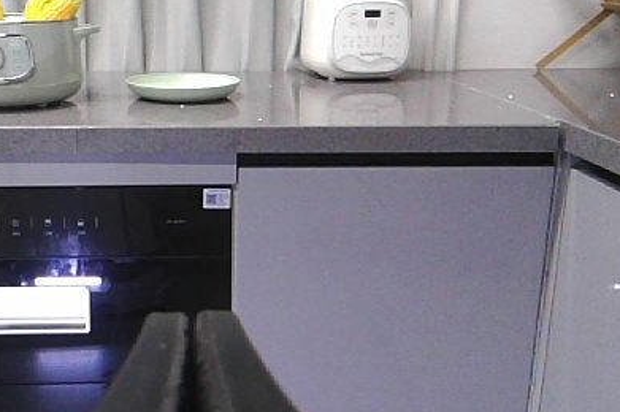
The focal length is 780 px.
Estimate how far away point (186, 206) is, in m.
1.157
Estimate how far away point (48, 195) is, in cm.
114.7
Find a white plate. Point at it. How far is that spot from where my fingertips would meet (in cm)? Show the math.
Where the fingertips would meet: pixel (197, 368), depth: about 12.0 cm
White plate: pixel (141, 83), depth: about 140.9 cm
Forward = object depth - fingertip depth = 140.9 - 12.0 = 128.9 cm
Right of the fingertips: about -9.8 cm
Down from the fingertips: about -19.2 cm
Straight-line distance = sqrt(forward^2 + right^2 + down^2) = sqrt(128.9^2 + (-9.8)^2 + (-19.2)^2) = 130.7 cm
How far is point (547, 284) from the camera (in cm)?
117.7
